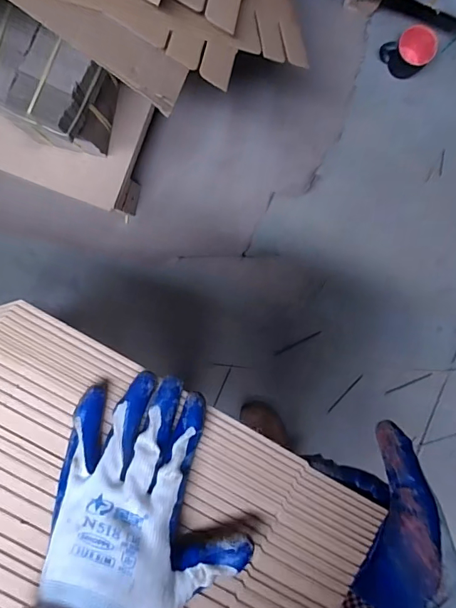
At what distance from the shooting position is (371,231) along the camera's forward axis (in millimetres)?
1096

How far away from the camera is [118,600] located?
0.269m

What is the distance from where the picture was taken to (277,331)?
1102 millimetres

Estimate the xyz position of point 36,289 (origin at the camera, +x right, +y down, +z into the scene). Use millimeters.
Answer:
(-496, -37, 1090)

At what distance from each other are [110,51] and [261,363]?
791 millimetres

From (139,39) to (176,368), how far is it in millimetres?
734

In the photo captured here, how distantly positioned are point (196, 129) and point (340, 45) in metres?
0.408

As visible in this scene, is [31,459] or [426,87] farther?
[426,87]

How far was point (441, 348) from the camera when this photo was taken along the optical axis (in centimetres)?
112.7

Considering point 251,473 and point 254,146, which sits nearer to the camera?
point 251,473

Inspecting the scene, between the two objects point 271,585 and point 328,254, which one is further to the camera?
point 328,254

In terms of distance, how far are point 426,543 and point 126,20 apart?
2.021 feet

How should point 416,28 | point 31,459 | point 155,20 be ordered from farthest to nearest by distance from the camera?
point 416,28, point 155,20, point 31,459

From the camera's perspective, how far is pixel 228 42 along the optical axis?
1.865 feet

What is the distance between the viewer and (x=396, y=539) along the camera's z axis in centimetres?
31.3

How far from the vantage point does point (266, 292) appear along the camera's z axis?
1.092 meters

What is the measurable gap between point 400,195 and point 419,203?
0.056 m

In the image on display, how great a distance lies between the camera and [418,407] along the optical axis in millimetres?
1126

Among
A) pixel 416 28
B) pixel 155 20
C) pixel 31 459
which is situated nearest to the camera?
pixel 31 459

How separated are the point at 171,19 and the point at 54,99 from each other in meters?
0.256

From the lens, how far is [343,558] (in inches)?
12.80

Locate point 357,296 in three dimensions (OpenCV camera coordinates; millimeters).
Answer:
(343, -21, 1110)

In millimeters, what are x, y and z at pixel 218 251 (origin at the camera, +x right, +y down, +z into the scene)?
(-25, -136, 1084)
